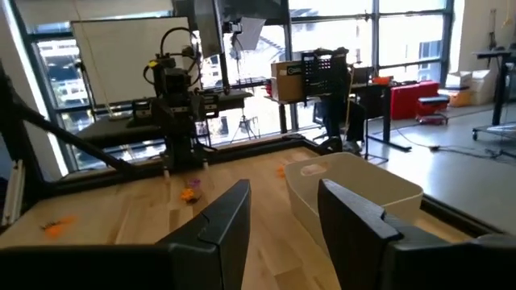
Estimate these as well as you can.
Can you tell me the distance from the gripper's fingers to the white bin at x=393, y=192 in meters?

0.345m

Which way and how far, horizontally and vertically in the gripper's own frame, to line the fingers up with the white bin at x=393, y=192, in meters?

right 0.186m, then down 0.150m

